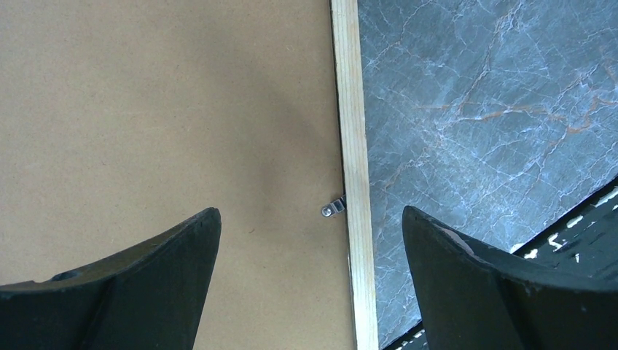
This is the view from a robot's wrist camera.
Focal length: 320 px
[request] depth of the small metal clip at (333, 209)
[reply] 20.4 cm.
[request] Distance of pixel (256, 250) from the lens?
[reply] 21.4 cm.
[request] Camera-to-pixel (293, 39) range?
[reply] 19.1 cm.
[request] Straight-line distance, the small metal clip at (333, 209) to pixel (315, 92)?
[reply] 7.4 cm.
[request] Can you measure pixel (303, 77) to pixel (212, 33)?
[reply] 6.3 cm.
[request] how far away is pixel (428, 187) from the camera in this shot
[reply] 20.9 cm.
